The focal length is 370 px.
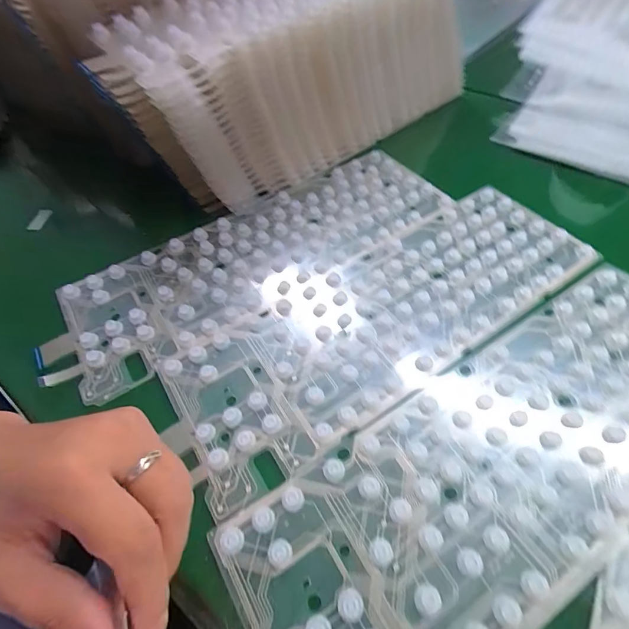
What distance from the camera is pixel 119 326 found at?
0.955 ft

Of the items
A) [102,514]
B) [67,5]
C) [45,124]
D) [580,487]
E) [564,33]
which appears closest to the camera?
[102,514]

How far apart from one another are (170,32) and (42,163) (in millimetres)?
442

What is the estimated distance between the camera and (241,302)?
299 mm

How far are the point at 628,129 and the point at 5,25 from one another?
2.112 ft

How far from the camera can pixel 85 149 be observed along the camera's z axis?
481mm

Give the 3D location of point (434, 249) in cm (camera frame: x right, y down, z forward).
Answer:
(10.5, -5.7, 32.3)

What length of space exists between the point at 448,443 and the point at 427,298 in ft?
0.367

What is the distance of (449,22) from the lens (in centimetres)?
41.4

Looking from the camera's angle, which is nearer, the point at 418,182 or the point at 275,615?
the point at 275,615

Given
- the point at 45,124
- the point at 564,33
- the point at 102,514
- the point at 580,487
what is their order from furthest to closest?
1. the point at 45,124
2. the point at 564,33
3. the point at 580,487
4. the point at 102,514

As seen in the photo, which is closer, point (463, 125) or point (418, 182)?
point (418, 182)

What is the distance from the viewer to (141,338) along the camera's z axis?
0.284m

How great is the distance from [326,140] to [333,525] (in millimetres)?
366

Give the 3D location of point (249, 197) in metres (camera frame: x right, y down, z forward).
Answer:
(-0.065, -0.115, 0.368)

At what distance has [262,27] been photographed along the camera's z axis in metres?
0.314

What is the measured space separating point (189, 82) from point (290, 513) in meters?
0.301

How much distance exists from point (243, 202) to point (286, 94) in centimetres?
10.7

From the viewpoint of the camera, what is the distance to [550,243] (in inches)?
12.51

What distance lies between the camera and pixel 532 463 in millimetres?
214

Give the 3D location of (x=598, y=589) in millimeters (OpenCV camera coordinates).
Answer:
(136, 132, 176)

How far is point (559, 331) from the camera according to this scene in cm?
26.4

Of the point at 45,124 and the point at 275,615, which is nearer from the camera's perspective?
the point at 275,615
